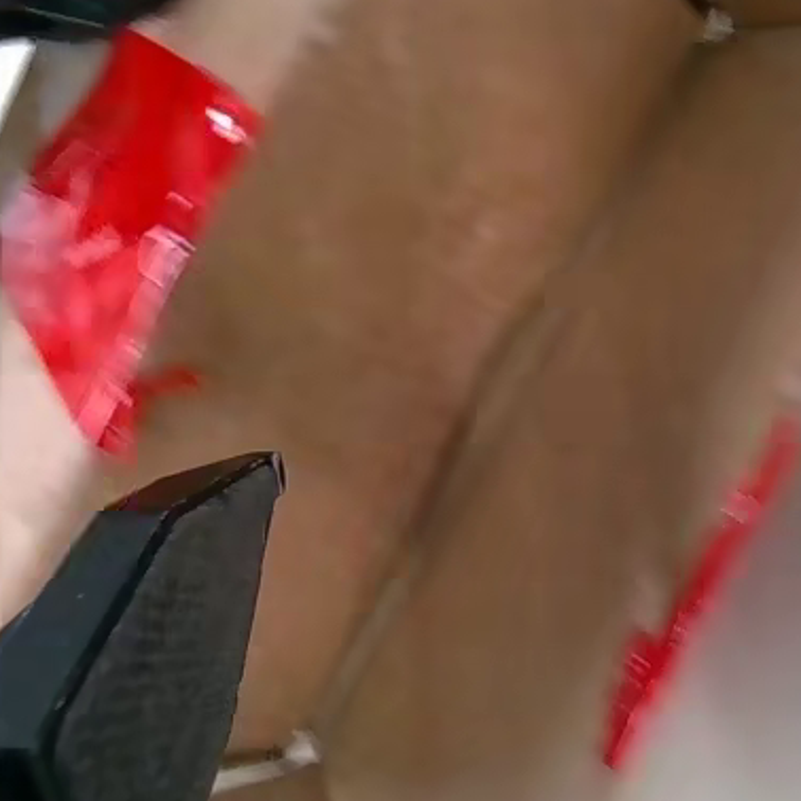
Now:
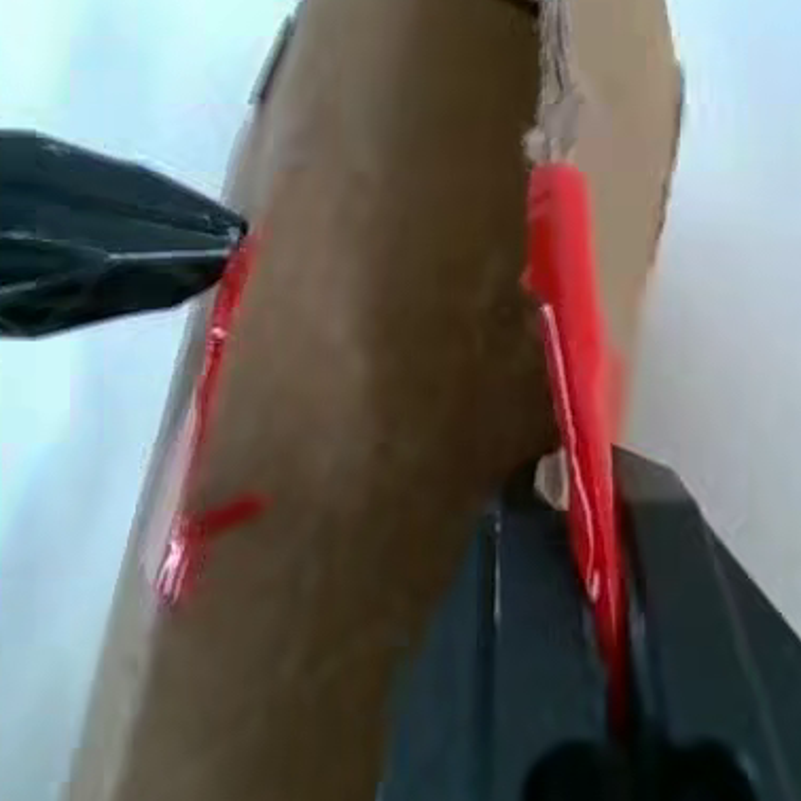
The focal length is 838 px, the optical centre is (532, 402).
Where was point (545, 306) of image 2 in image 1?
moved
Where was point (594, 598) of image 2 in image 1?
moved
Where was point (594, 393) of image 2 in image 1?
moved
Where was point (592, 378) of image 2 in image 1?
moved
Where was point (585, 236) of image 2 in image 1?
moved
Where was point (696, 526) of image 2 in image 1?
on the gripper
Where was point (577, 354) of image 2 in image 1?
moved
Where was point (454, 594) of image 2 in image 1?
on the gripper
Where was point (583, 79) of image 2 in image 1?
moved
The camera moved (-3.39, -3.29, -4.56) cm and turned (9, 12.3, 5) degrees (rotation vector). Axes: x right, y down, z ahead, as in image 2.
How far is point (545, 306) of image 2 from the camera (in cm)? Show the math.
Same point in image 1: it moved, so can't triangulate
Estimated depth ≈ 6.8 cm
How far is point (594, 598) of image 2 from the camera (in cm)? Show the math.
Same point in image 1: it moved, so can't triangulate
Estimated depth ≈ 6.4 cm
